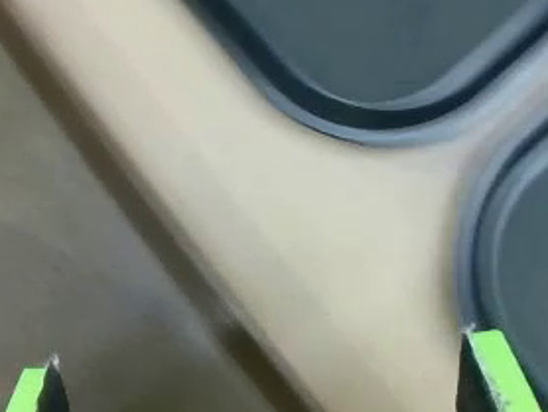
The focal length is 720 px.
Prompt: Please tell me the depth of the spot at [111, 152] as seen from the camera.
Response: 10.1 in.

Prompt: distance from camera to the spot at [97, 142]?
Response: 10.1 in.

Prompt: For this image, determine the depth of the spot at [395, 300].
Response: 9.9 in.

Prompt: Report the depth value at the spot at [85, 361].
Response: 10.1 in.

